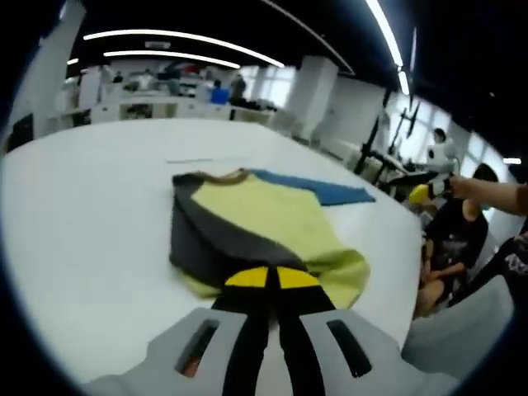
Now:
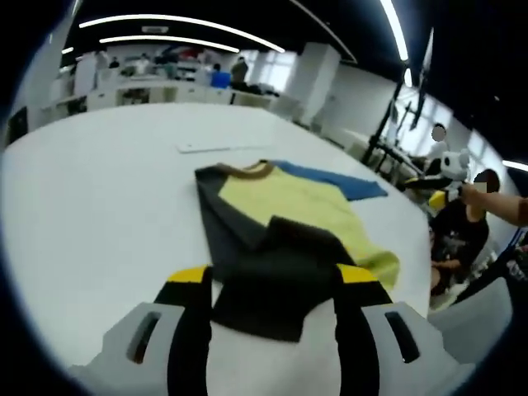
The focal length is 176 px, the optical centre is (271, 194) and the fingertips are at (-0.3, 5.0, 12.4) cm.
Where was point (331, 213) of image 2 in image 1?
[298, 215]
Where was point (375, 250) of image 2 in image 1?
[335, 249]
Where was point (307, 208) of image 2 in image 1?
[277, 211]
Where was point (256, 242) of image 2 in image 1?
[214, 239]
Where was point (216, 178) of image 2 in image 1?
[191, 183]
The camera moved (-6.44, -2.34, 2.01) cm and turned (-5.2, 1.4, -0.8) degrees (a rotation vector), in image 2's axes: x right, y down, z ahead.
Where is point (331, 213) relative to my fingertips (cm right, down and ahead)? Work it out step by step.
Match in image 1: (298, 215)
Lens distortion: small
Corrected for the turn = (298, 215) rotated by (5.2, -1.4, 0.8) degrees = (293, 199)
Shift in x = 293 - 331 = -38 px
Pixels from centre = 293 - 271 = 22 px
Depth = (focal length · move right - pixels from centre · move ahead) / shift = (176 · (-6.44) - 22 · 2.01) / (-38) = (-1133.44 - 44.22) / (-38) = -1177.66 / (-38) = 31.0 cm
Right of the camera ≈ 11.1 cm
Down from the camera ≈ 3.4 cm
Offset = (right, down, depth) - fingertips = (11.1, 3.4, 31.0) - (-0.3, 5.0, 12.4) = (11.4, -1.6, 18.6) cm
If I closed now, would that point be between the fingertips? no
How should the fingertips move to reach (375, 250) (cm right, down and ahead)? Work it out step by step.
Match in image 1: (335, 249)
Lens distortion: too large to triangulate
Depth ≈ 20.2 cm
Right of the camera ≈ 14.4 cm
Down from the camera ≈ 7.7 cm
Offset = (right, down, depth) - fingertips = (14.4, 7.7, 20.2) - (-0.3, 5.0, 12.4) = (14.7, 2.7, 7.8) cm
If I closed now, would that point be between the fingertips? no
